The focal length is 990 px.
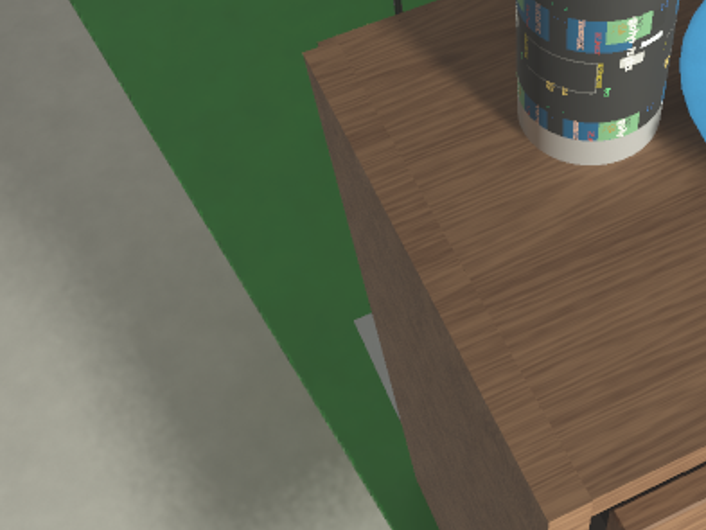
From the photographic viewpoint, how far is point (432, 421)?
1.781 feet

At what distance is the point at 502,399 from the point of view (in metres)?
0.341

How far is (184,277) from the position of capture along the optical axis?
71.67 inches

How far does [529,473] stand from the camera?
0.324m

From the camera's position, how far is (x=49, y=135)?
6.764 feet

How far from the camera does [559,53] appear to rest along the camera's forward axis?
0.347 meters
